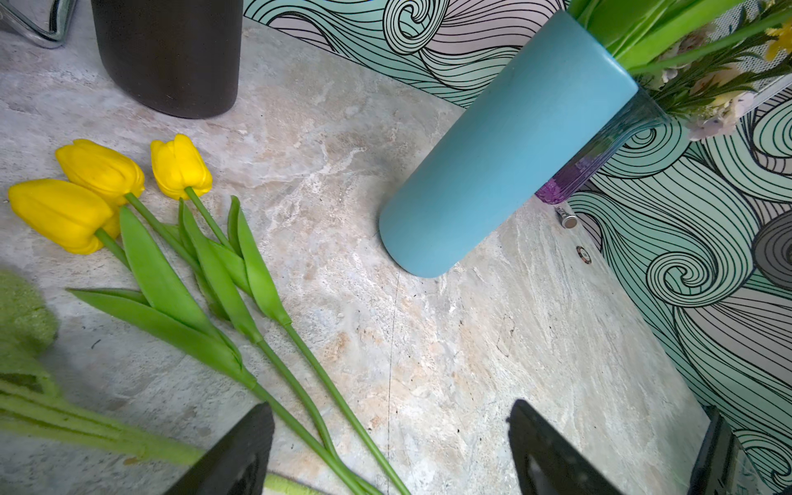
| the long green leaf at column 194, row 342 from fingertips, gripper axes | left 120 mm, down 34 mm, forward 66 mm |
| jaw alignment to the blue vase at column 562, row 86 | right 105 mm, up 96 mm |
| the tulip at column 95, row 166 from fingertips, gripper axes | left 187 mm, up 55 mm, forward 118 mm |
